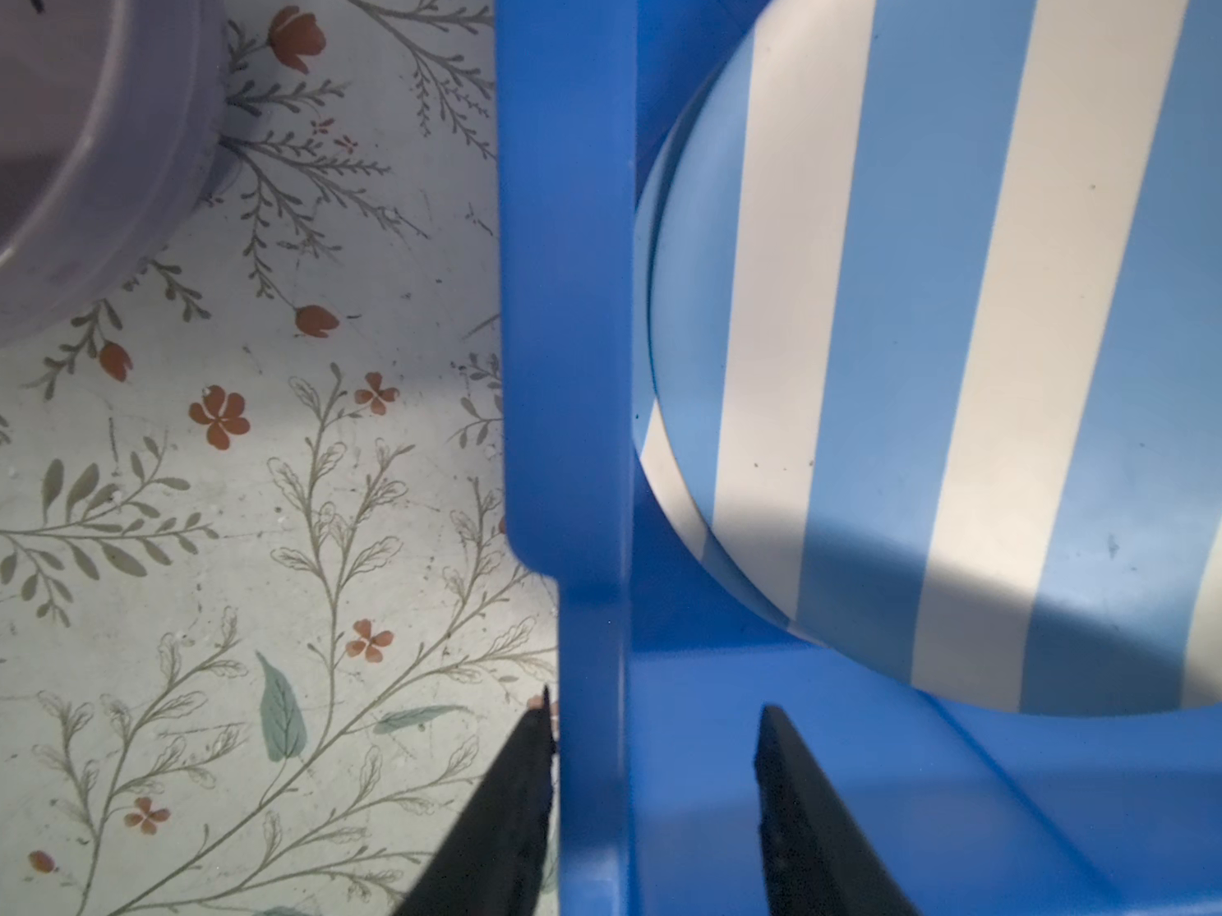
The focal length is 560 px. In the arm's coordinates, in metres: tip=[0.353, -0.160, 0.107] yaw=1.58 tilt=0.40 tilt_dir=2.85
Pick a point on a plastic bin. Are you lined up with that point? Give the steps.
Plastic bin: pixel (1078, 807)
Where the gripper would land: (609, 558)
Offset right in the picture ~ 0.101 m
Offset up in the picture ~ -0.034 m
Picture right, in the arm's axes = (cos(yaw), sin(yaw)) = (cos(1.58), sin(1.58)) = (-0.009, 1.000)
Picture up, in the arm's axes = (-sin(yaw), cos(yaw)) = (-1.000, -0.009)
Move = offset right * picture right + offset up * picture up = 0.101 * (-0.009, 1.000) + (-0.034) * (-1.000, -0.009) = (0.033, 0.101) m
New position = tip + move = (0.353, -0.160) + (0.033, 0.101) = (0.386, -0.059) m
Distance to move = sqrt(0.033**2 + 0.101**2) = 0.106 m
Lined up (within 0.02 m)? 0.106 >= 0.02, so no
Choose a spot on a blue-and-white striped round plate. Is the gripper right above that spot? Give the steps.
Blue-and-white striped round plate: pixel (1039, 315)
Where the gripper would land: (609, 558)
Offset right in the picture ~ 0.095 m
Offset up in the picture ~ 0.070 m
Picture right, in the arm's axes = (cos(yaw), sin(yaw)) = (cos(1.58), sin(1.58)) = (-0.009, 1.000)
Picture up, in the arm's axes = (-sin(yaw), cos(yaw)) = (-1.000, -0.009)
Move = offset right * picture right + offset up * picture up = 0.095 * (-0.009, 1.000) + 0.070 * (-1.000, -0.009) = (-0.071, 0.094) m
New position = tip + move = (0.353, -0.160) + (-0.071, 0.094) = (0.282, -0.066) m
Distance to move = sqrt((-0.071)**2 + 0.094**2) = 0.118 m
Lined up (within 0.02 m)? 0.118 >= 0.02, so no
